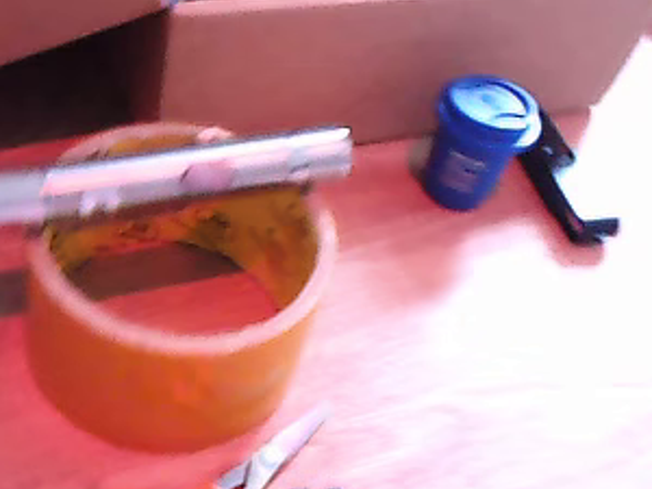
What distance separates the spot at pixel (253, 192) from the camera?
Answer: ~276 millimeters
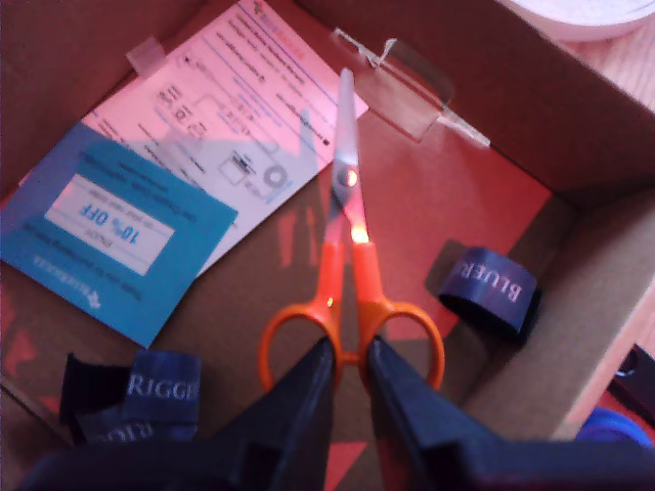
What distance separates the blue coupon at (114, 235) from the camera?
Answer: ~183 millimeters
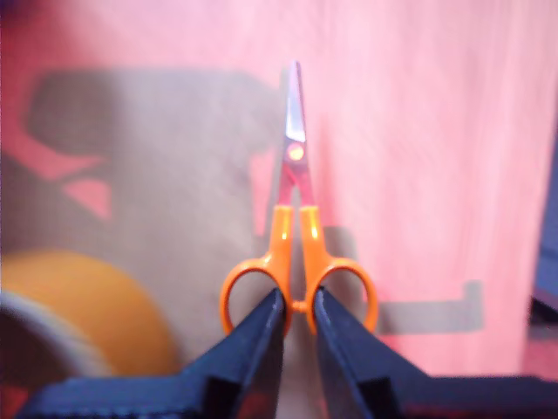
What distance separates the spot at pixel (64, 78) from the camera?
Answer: ~142 millimeters
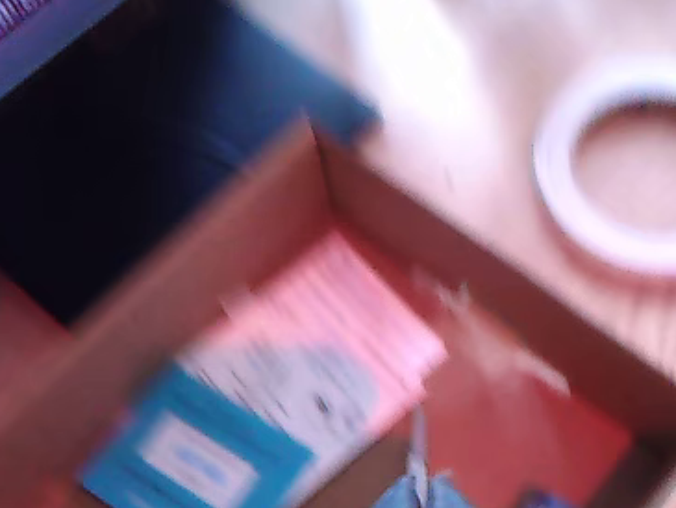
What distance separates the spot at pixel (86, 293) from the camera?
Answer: ~395 millimeters
